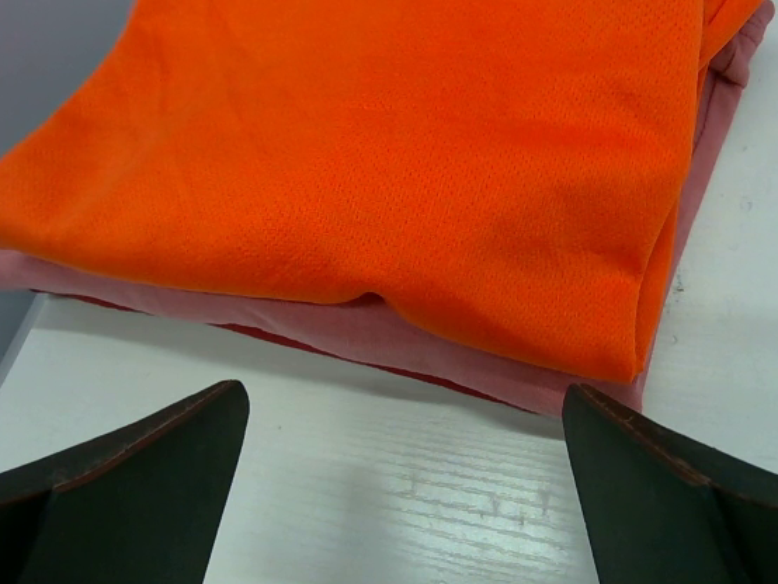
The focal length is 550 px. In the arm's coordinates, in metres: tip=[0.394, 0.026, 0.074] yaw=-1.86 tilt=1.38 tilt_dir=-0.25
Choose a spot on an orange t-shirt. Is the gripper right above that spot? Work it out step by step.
Orange t-shirt: at (468, 155)
Spot straight below the gripper: (435, 454)
Gap right in the picture ≈ 0.022 m
Gap up in the picture ≈ 0.056 m
Picture right, in the arm's axes = (cos(yaw), sin(yaw)) = (cos(-1.86), sin(-1.86)) = (-0.285, -0.958)
Picture up, in the arm's axes = (-sin(yaw), cos(yaw)) = (0.958, -0.285)
Move = gap right · picture right + gap up · picture up = 0.022 · (-0.285, -0.958) + 0.056 · (0.958, -0.285) = (0.047, -0.037) m
New position = tip + move = (0.394, 0.026) + (0.047, -0.037) = (0.441, -0.011) m
Length of the move = √(0.047² + (-0.037)²) = 0.060 m
Lined up (within 0.02 m)? 0.060 ≥ 0.02, so no
